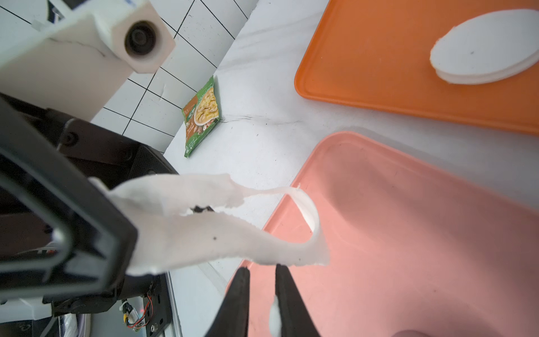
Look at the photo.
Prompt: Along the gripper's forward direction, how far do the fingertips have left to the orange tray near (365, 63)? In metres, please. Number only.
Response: 0.209

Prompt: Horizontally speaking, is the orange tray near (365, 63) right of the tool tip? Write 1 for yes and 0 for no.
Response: 1

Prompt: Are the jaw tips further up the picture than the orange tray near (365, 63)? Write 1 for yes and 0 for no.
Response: 0

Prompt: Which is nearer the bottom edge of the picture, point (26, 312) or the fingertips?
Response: point (26, 312)

